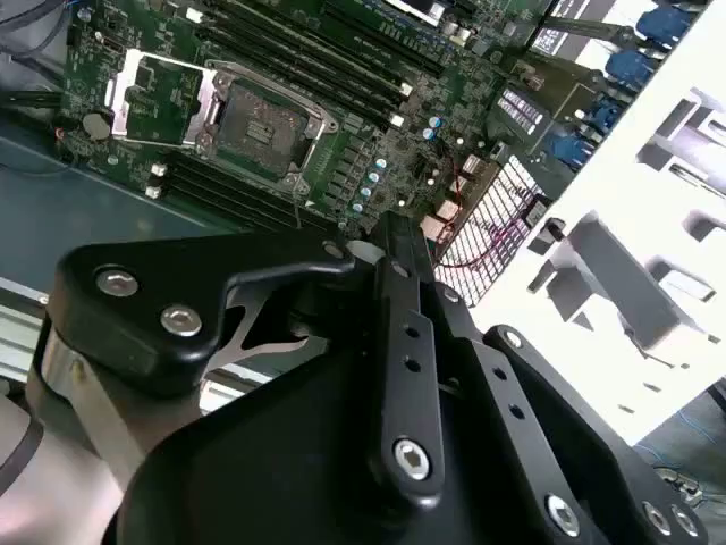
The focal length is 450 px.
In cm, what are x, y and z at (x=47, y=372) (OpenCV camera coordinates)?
(-5.5, 1.8, 7.8)

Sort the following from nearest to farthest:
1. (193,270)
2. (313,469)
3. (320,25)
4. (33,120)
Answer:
(313,469), (193,270), (320,25), (33,120)

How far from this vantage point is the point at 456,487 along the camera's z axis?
0.229ft

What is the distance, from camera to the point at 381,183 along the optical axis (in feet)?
1.174

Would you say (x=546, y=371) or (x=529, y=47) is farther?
(x=529, y=47)

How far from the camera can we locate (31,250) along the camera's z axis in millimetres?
266

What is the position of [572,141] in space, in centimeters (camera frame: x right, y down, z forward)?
(9.6, -5.8, 20.3)

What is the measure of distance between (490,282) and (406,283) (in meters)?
0.123

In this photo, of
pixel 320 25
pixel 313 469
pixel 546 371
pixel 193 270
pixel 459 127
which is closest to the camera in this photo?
pixel 313 469

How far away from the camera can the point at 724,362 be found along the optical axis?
46.6cm

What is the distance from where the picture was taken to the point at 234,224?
0.381m

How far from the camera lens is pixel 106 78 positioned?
32.5 cm

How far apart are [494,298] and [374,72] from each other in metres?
0.184

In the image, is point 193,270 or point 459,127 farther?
point 459,127

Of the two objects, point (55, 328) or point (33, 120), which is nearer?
point (55, 328)

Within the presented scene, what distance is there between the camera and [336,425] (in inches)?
2.84

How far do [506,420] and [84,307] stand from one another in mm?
71

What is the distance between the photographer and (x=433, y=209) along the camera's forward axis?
0.359 meters

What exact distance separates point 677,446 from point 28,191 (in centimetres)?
218.7

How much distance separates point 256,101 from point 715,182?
362 millimetres

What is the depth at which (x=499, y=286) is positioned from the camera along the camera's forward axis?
8.77 inches

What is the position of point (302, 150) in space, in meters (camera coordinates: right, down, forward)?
(-0.045, -0.092, 0.346)

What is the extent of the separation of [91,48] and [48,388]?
32.4 centimetres
